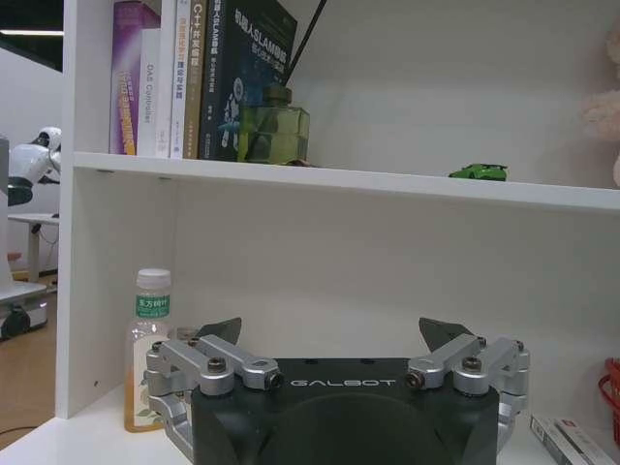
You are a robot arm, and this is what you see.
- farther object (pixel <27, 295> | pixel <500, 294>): pixel <27, 295>
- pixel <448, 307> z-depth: 613 millimetres
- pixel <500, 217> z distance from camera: 588 millimetres
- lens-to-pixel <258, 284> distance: 673 millimetres
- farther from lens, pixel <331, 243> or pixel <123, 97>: pixel <331, 243>
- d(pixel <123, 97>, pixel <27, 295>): 2594 millimetres
